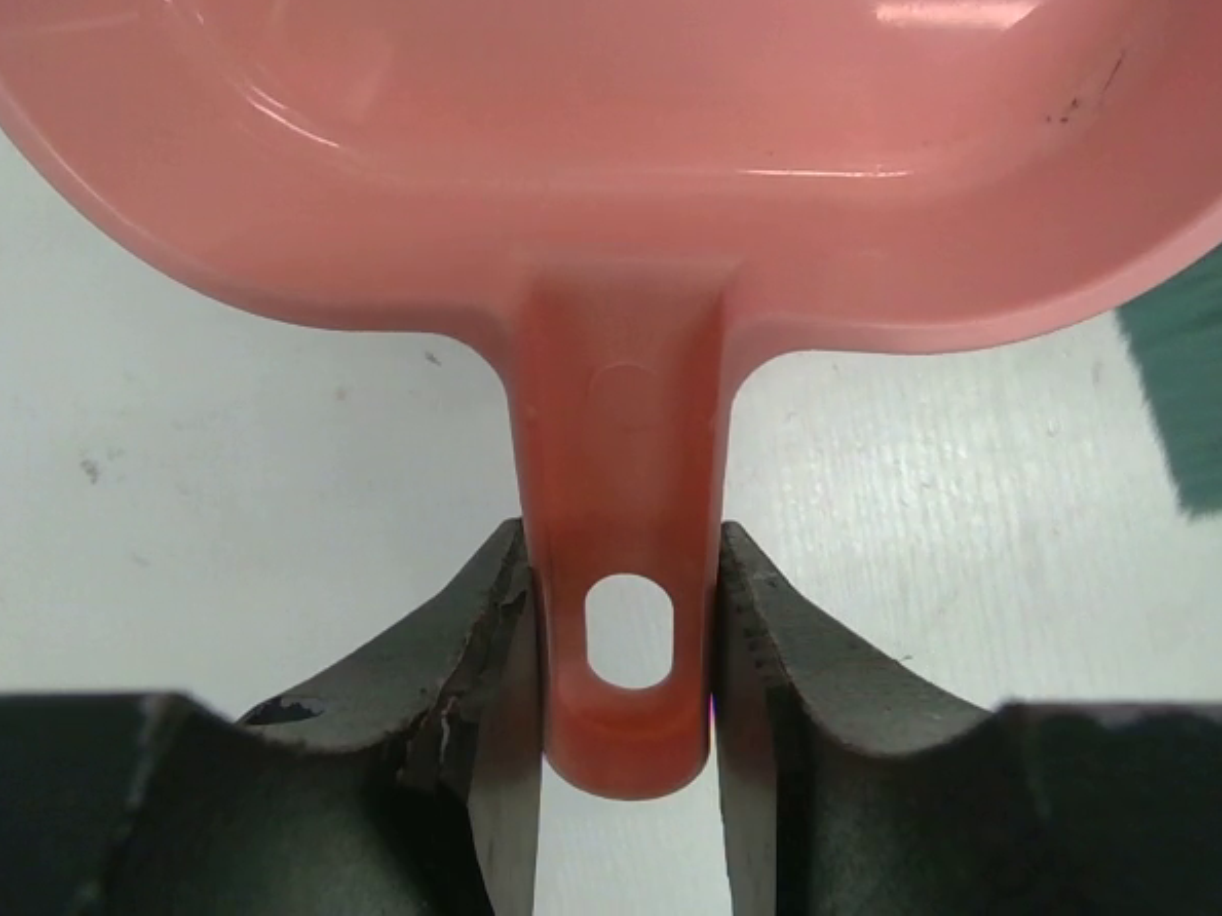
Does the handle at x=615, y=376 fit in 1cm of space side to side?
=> no
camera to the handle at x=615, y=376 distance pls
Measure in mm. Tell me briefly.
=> From the viewpoint of this photo, the handle at x=615, y=376 is 115mm away.
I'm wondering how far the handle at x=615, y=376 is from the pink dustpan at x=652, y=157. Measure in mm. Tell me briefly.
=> From the pink dustpan at x=652, y=157 to the handle at x=615, y=376 it is 35mm.
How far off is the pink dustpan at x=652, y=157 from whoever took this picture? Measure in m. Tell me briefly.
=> The pink dustpan at x=652, y=157 lies at roughly 0.127m from the camera.
